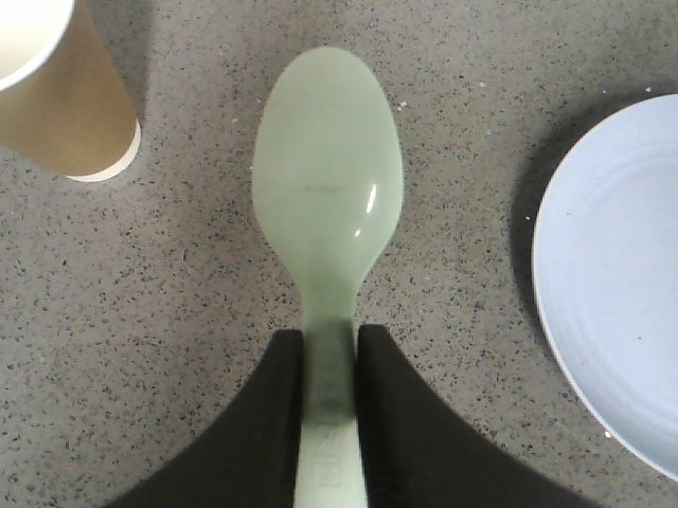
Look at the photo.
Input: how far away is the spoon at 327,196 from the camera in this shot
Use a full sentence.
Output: The range from the camera to the spoon at 327,196 is 0.120 meters.
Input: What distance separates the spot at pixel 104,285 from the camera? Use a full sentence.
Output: Relative to the camera, the spot at pixel 104,285 sits at a depth of 0.302 meters.
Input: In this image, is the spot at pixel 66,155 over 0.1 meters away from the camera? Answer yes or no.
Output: yes
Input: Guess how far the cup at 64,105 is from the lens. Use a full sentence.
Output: The camera sees the cup at 64,105 at a depth of 0.228 meters.
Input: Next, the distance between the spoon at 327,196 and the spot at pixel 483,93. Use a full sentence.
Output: The spoon at 327,196 and the spot at pixel 483,93 are 0.258 meters apart.
